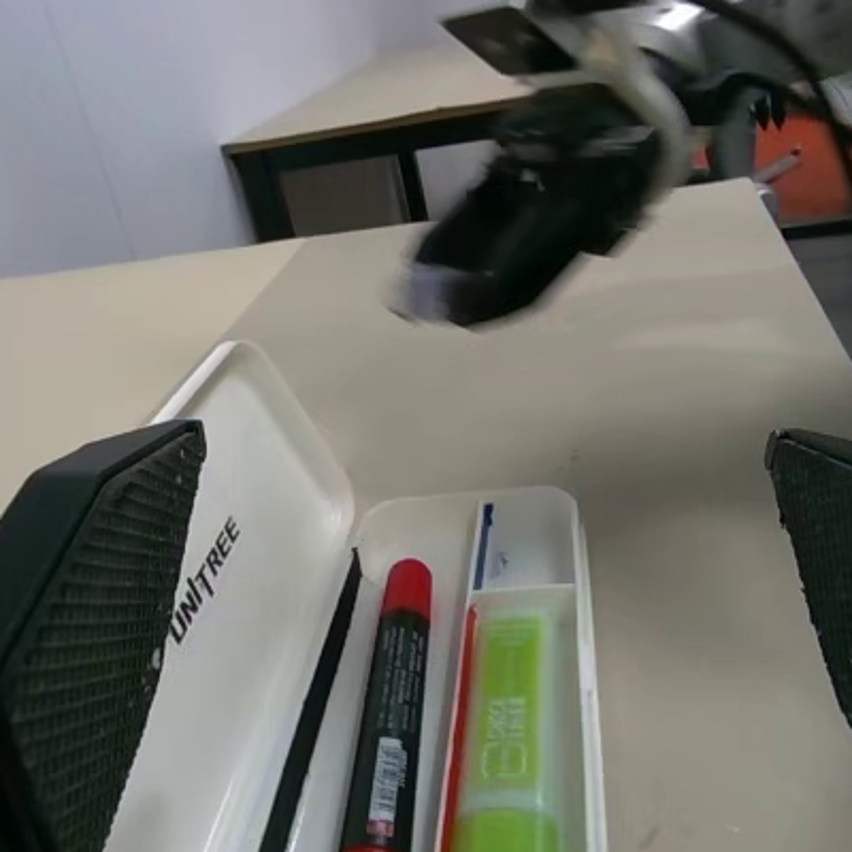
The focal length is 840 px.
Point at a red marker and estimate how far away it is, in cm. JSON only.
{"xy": [378, 823], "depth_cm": 20.5}
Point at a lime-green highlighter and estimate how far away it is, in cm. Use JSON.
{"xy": [505, 836], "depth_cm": 19.7}
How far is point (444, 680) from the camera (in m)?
0.26
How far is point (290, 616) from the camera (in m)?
0.27
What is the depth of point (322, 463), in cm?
32.6
